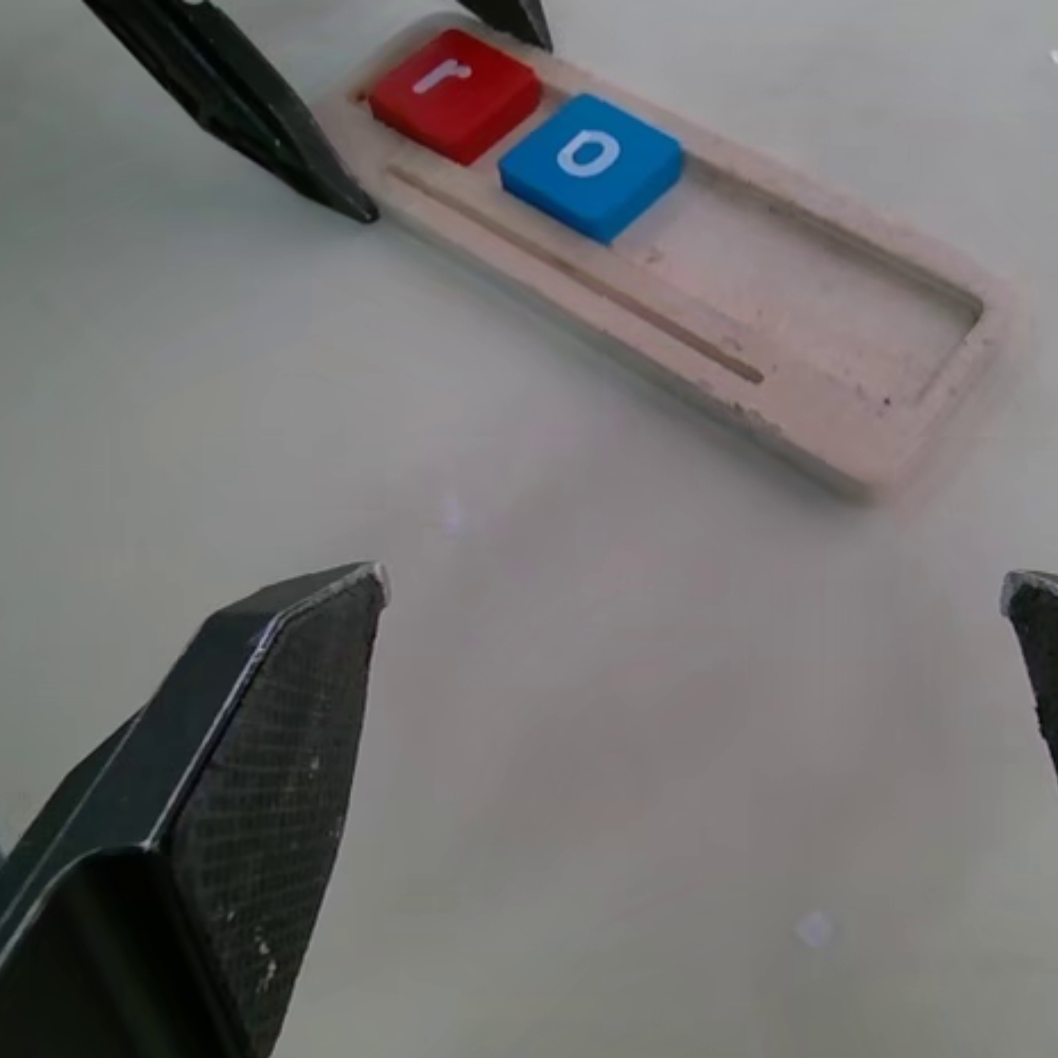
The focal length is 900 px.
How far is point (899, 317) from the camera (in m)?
0.189
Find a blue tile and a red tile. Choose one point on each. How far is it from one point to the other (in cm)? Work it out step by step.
Blue tile: pixel (594, 164), depth ≈ 20.6 cm
Red tile: pixel (458, 92), depth ≈ 21.9 cm
Gap across the image ≈ 4.1 cm
Depth gap = 21.9 - 20.6 = 1.3 cm
Distance = √(gap across the image² + depth gap²) = √(4.1² + 1.3²) = 4.3 cm
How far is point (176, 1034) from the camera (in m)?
0.062
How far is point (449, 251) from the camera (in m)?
0.204
